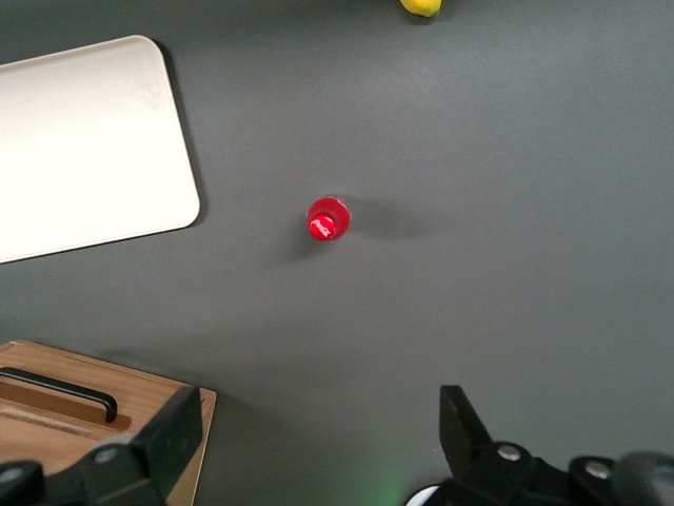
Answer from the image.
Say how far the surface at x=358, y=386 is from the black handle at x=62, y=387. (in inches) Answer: 16.5
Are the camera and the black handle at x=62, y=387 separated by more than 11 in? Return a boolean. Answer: true
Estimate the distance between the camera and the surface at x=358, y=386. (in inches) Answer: 25.5
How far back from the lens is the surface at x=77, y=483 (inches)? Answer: 3.6
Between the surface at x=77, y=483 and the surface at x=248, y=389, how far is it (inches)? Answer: 23.4
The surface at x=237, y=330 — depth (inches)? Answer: 25.0
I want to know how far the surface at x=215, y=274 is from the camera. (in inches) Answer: 24.3
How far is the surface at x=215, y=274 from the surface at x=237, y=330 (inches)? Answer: 3.7
